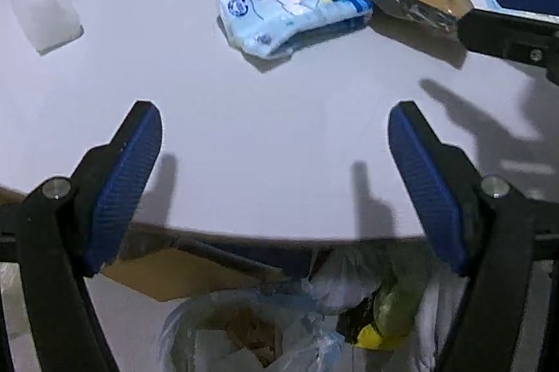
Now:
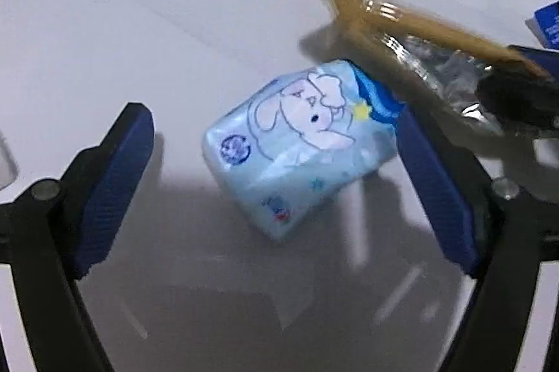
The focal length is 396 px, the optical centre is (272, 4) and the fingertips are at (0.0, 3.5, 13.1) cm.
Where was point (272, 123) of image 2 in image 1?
out of view
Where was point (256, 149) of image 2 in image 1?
[252, 9]
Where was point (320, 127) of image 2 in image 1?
[296, 1]
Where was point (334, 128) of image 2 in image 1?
[305, 3]
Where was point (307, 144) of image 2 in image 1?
[286, 11]
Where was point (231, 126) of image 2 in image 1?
out of view
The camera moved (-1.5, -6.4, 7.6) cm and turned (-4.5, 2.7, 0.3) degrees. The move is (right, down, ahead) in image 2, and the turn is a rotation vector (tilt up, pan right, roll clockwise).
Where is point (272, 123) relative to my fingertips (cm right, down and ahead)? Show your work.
Same point in image 1: out of view, so can't triangulate
Estimated depth ≈ 13.5 cm
Right of the camera = (x − centre x) × depth ÷ focal length = (272 − 272) × 13.5 ÷ 396 = 0.0 cm
Down from the camera = (y − centre y) × depth ÷ focal length = (123 − 4) × 13.5 ÷ 396 = 4.1 cm
Offset = (right, down, depth) − fingertips = (0.0, 4.1, 13.5) − (0.0, 3.5, 13.1) = (0.0, 0.6, 0.4) cm
Is that point where the fingertips would close? yes
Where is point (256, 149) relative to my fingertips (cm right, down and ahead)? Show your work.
Same point in image 1: (252, 9)
Lens distortion: small
With the camera's turn undone = (252, 9) rotated by (4.5, -2.7, -0.3) degrees = (233, -22)
Shift in y = -22 − 149 = -171 px
Pixels from centre = -22 − 4 = -26 px
Depth = (focal length × move down − pixels from centre × move ahead) ÷ shift = (396 × (-6.4) − (-26) × 7.6) ÷ (-171) = (-2534.4 − (-197.6)) ÷ (-171) = -2336.8 ÷ (-171) = 13.7 cm
Right of the camera ≈ -0.6 cm
Down from the camera ≈ 5.2 cm
Offset = (right, down, depth) − fingertips = (-0.6, 5.2, 13.7) − (0.0, 3.5, 13.1) = (-0.6, 1.7, 0.6) cm
Is that point where the fingertips would close? no
